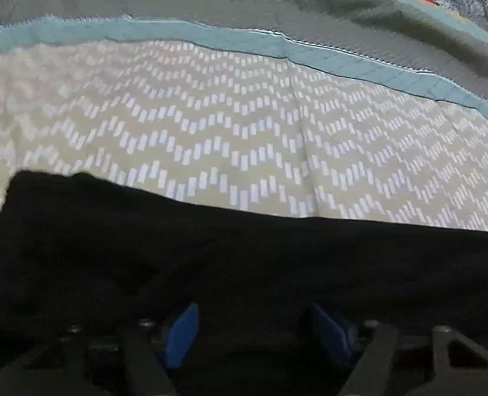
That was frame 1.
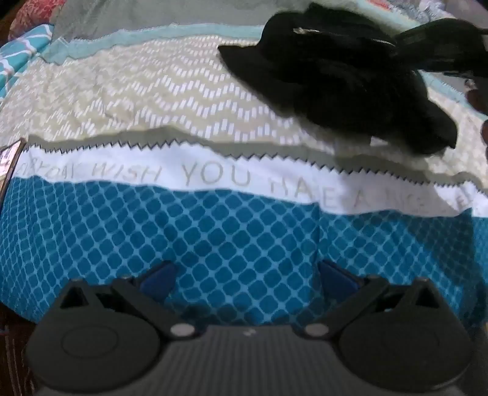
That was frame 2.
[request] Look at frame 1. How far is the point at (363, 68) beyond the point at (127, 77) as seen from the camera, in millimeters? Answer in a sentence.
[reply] Relative to the camera, the point at (363, 68) is deeper than the point at (127, 77) by 130 millimetres.
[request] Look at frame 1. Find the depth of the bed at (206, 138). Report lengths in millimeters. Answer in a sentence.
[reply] Measured from the camera, the bed at (206, 138) is 231 millimetres away.
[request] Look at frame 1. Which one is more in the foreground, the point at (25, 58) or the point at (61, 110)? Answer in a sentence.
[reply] Checking the point at (25, 58) against the point at (61, 110), the one with less depth is the point at (61, 110).
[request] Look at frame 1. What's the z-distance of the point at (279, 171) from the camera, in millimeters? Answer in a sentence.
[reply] The point at (279, 171) has a depth from the camera of 226 millimetres.
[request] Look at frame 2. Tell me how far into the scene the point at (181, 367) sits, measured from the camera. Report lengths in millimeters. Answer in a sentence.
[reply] The point at (181, 367) sits 44 millimetres from the camera.
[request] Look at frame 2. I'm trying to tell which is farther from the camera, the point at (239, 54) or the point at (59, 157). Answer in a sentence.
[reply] Between the point at (239, 54) and the point at (59, 157), the greater distance from the camera belongs to the point at (239, 54).
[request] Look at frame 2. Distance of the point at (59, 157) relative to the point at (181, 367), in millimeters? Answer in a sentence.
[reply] As the crow flies, the point at (181, 367) to the point at (59, 157) is 181 millimetres.
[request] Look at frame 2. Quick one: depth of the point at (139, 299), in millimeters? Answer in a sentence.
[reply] The z-distance from the camera to the point at (139, 299) is 74 millimetres.
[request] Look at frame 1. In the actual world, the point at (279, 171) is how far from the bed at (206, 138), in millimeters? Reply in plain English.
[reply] Straight-line distance, the point at (279, 171) to the bed at (206, 138): 57 millimetres.
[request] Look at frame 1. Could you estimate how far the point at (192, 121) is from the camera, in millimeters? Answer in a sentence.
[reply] The estimated depth of the point at (192, 121) from the camera is 240 millimetres.
